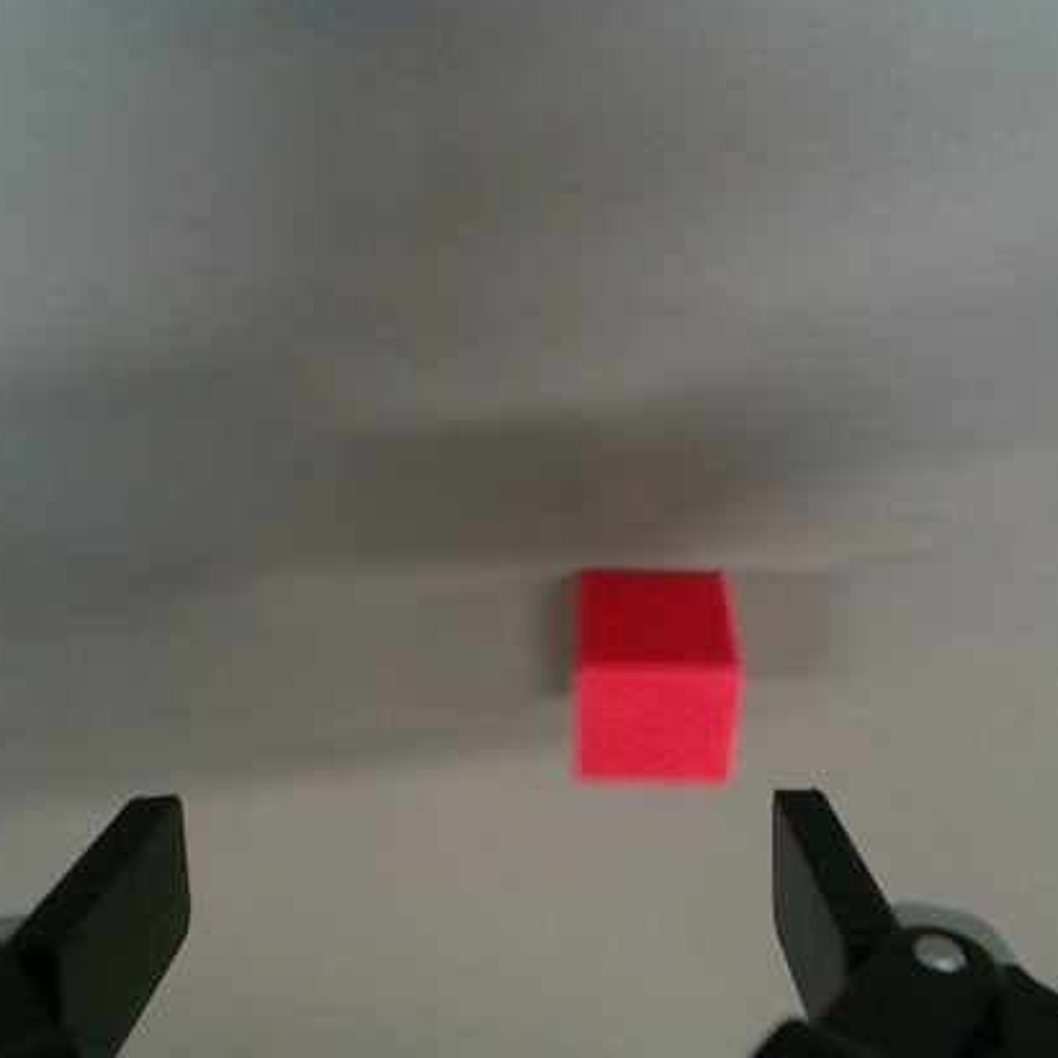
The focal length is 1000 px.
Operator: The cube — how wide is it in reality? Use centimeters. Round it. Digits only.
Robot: 4
